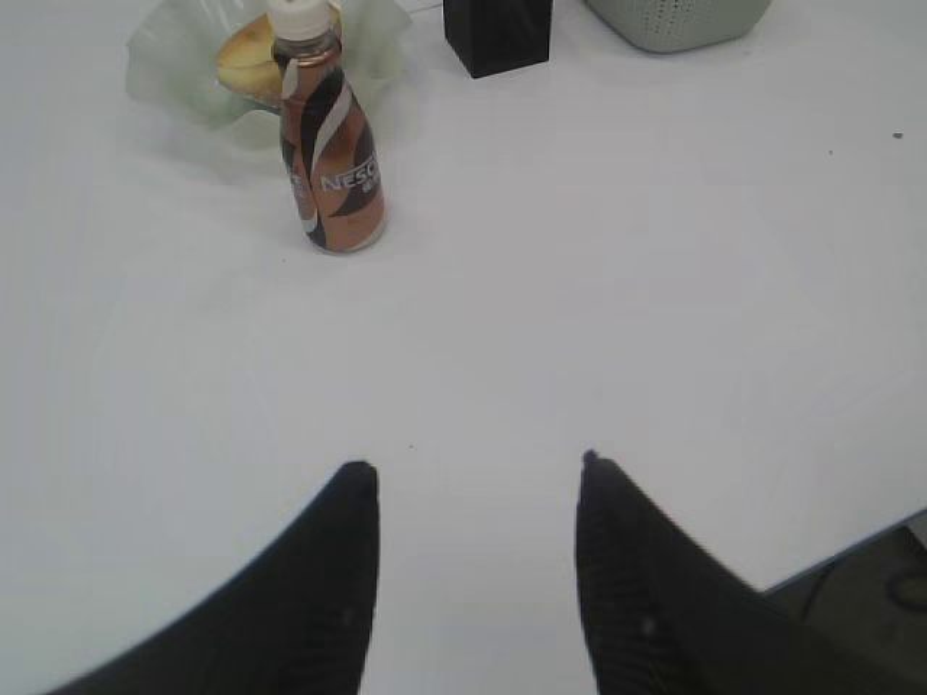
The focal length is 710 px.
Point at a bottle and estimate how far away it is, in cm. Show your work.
Pixel: (326, 136)
Edge pixels: (281, 131), (363, 115)
Apparent size = √((363 - 281)² + (131 - 115)²) = 84 px
True size ≈ 5.0 cm
Distance from the camera = focal length · true size / apparent size = 710 · 5.0 / 84 = 42.3 cm
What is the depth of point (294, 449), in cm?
39.8
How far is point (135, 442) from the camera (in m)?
0.40
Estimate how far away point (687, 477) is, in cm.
38.2
